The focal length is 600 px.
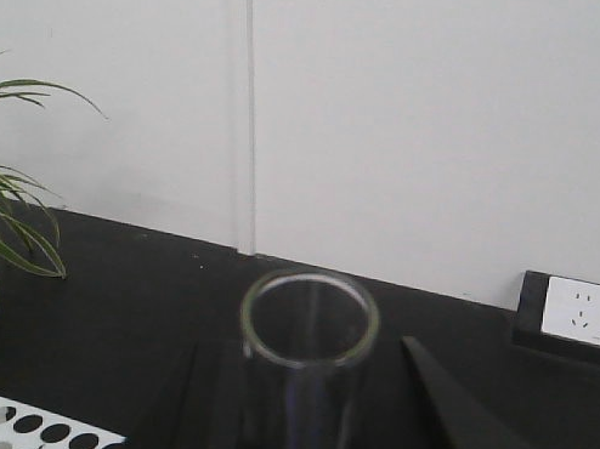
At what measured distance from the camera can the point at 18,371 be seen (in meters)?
0.702

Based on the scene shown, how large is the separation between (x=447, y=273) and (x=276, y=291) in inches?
32.14

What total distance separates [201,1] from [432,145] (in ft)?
1.302

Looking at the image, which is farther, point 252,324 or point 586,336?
point 586,336

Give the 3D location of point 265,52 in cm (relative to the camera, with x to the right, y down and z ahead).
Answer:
(-5.0, -25.0, 87.1)

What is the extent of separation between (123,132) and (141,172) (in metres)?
0.074

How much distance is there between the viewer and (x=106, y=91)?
101.0 cm

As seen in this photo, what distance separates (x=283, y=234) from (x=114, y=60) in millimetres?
397

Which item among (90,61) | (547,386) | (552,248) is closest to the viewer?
(547,386)

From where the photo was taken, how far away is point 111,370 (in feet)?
2.330

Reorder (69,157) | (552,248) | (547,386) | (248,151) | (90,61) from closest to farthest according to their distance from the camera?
(547,386) < (552,248) < (248,151) < (90,61) < (69,157)

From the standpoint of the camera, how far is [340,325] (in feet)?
0.317

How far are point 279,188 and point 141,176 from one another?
267mm

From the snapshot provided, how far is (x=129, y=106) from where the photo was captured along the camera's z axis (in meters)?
1.002

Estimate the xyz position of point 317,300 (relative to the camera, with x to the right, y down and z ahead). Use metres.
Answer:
(0.003, 0.013, 0.100)

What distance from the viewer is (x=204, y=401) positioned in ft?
0.306

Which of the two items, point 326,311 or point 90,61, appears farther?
point 90,61

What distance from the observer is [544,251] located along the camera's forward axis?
0.814 m

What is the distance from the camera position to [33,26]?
102.2 centimetres

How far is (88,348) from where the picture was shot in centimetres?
74.8

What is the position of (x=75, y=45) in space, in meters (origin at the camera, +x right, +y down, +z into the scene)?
(-0.372, -0.298, 1.000)

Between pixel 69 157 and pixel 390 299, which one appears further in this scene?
pixel 69 157

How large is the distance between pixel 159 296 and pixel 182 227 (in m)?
0.212
